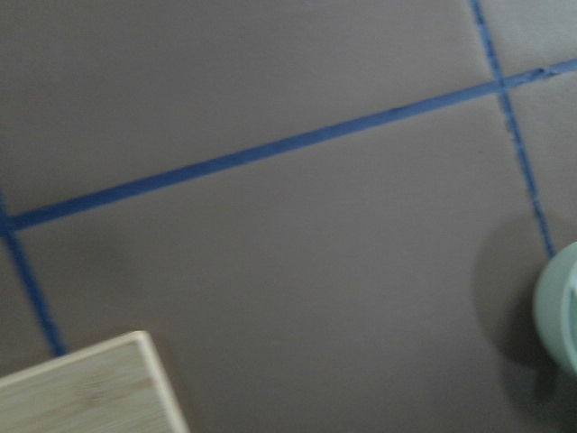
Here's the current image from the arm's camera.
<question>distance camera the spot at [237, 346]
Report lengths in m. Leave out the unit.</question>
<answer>0.31</answer>
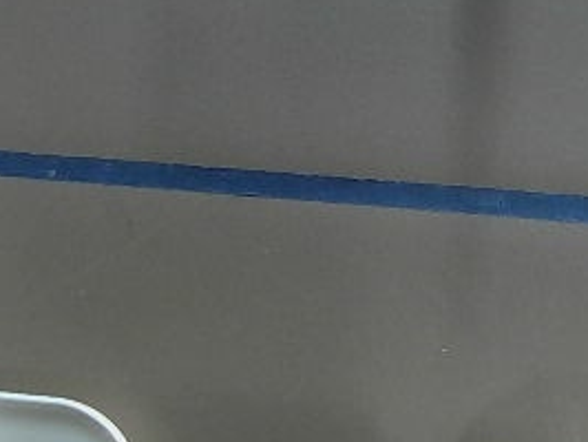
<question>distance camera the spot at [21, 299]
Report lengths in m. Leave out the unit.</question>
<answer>0.40</answer>
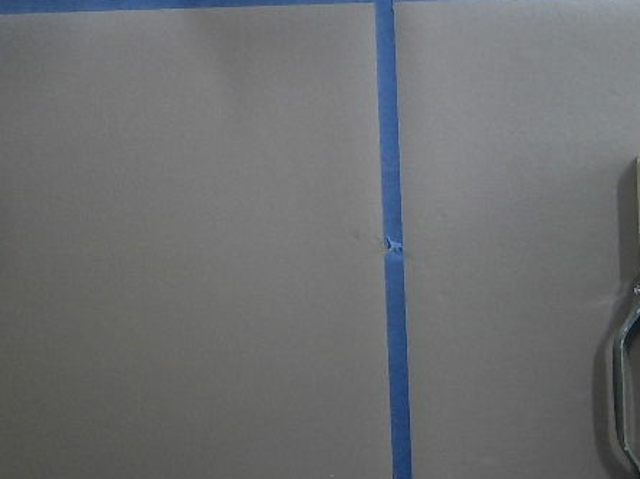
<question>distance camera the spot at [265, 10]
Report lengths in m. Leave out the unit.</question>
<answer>0.35</answer>
